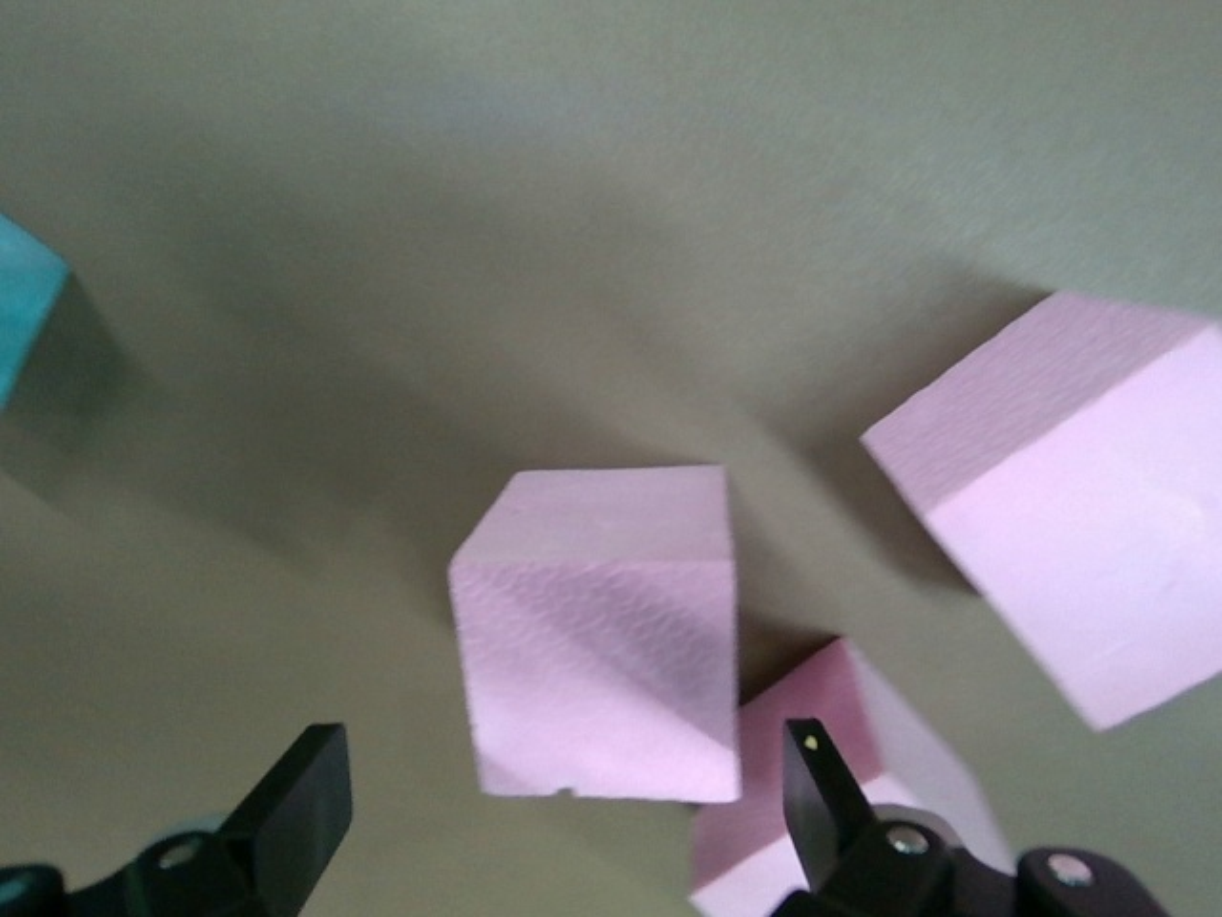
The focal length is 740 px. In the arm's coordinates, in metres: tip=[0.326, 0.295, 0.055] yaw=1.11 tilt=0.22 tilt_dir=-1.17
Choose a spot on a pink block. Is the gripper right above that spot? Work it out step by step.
Pink block: pixel (592, 583)
Where the gripper would land: (566, 730)
Error right in the picture ~ 0.007 m
Error up in the picture ~ 0.037 m
Picture right, in the arm's axes = (cos(yaw), sin(yaw)) = (cos(1.11), sin(1.11)) = (0.445, 0.896)
Picture up, in the arm's axes = (-sin(yaw), cos(yaw)) = (-0.896, 0.445)
Move = error right * picture right + error up * picture up = 0.007 * (0.445, 0.896) + 0.037 * (-0.896, 0.445) = (-0.030, 0.023) m
New position = tip + move = (0.326, 0.295) + (-0.030, 0.023) = (0.296, 0.318) m
Length of the move = sqrt((-0.030)**2 + 0.023**2) = 0.038 m
Lined up (within 0.02 m)? 0.038 >= 0.02, so no
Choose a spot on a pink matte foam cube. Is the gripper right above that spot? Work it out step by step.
Pink matte foam cube: pixel (745, 860)
Where the gripper would land: (566, 730)
Error right in the picture ~ 0.040 m
Error up in the picture ~ -0.034 m
Picture right, in the arm's axes = (cos(yaw), sin(yaw)) = (cos(1.11), sin(1.11)) = (0.445, 0.896)
Picture up, in the arm's axes = (-sin(yaw), cos(yaw)) = (-0.896, 0.445)
Move = error right * picture right + error up * picture up = 0.040 * (0.445, 0.896) + (-0.034) * (-0.896, 0.445) = (0.048, 0.021) m
New position = tip + move = (0.326, 0.295) + (0.048, 0.021) = (0.374, 0.316) m
Length of the move = sqrt(0.048**2 + 0.021**2) = 0.052 m
Lined up (within 0.02 m)? 0.052 >= 0.02, so no
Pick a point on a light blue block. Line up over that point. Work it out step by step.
Light blue block: pixel (31, 268)
Where the gripper would land: (566, 730)
Error right in the picture ~ -0.161 m
Error up in the picture ~ 0.100 m
Picture right, in the arm's axes = (cos(yaw), sin(yaw)) = (cos(1.11), sin(1.11)) = (0.445, 0.896)
Picture up, in the arm's axes = (-sin(yaw), cos(yaw)) = (-0.896, 0.445)
Move = error right * picture right + error up * picture up = -0.161 * (0.445, 0.896) + 0.100 * (-0.896, 0.445) = (-0.161, -0.100) m
New position = tip + move = (0.326, 0.295) + (-0.161, -0.100) = (0.165, 0.195) m
Length of the move = sqrt((-0.161)**2 + (-0.100)**2) = 0.190 m
Already lined up (within 0.02 m)? 0.190 >= 0.02, so no
